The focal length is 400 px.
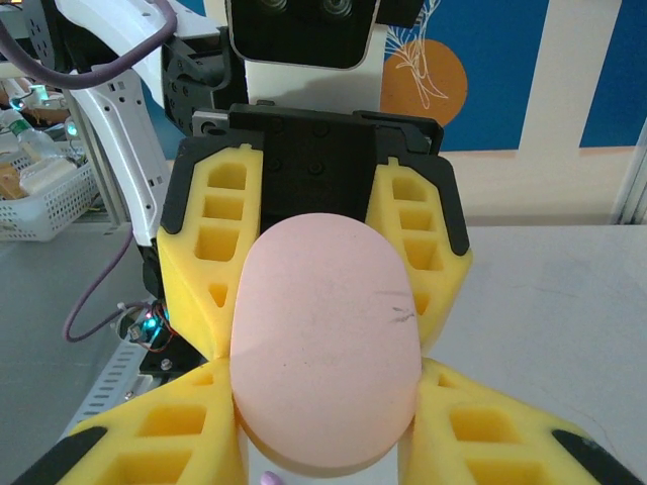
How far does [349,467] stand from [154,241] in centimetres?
42.5

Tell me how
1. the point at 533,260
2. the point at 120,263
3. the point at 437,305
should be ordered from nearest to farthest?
the point at 437,305 → the point at 533,260 → the point at 120,263

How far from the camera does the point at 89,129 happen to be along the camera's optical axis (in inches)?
28.96

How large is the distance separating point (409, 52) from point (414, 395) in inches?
26.69

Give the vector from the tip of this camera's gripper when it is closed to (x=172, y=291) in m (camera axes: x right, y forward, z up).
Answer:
(-0.040, 0.009, 0.021)

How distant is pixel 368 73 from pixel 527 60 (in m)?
0.637

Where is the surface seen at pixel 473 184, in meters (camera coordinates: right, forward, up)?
(0.294, 0.766, 0.112)

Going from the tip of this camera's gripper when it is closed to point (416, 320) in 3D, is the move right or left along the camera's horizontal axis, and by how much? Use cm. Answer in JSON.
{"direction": "right", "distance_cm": 1.9}

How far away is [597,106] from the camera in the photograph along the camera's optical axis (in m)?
0.677

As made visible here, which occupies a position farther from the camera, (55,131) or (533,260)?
(55,131)

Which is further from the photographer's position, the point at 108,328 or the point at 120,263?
the point at 120,263

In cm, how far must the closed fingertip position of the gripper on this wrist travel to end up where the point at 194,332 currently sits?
3.5

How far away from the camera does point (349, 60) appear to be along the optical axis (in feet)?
0.401

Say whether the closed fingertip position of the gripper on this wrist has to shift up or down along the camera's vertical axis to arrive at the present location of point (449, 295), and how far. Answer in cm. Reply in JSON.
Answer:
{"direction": "up", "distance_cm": 2.0}

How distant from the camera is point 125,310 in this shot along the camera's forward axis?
587 millimetres

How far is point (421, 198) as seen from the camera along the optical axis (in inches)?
4.92

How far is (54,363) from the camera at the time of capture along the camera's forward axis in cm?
51.2

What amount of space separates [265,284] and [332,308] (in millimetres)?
15

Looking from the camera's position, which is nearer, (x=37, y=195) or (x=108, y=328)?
(x=108, y=328)

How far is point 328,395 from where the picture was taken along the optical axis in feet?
0.246

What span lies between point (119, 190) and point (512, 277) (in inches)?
29.95

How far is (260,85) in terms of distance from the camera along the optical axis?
149 mm

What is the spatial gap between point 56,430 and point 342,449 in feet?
1.634

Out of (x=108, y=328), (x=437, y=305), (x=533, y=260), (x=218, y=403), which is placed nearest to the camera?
(x=218, y=403)

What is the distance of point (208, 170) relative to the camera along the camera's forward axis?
11.6cm

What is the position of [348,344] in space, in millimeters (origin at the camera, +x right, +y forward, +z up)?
(5, 79, -20)

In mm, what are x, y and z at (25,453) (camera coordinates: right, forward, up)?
(-312, 415, -222)
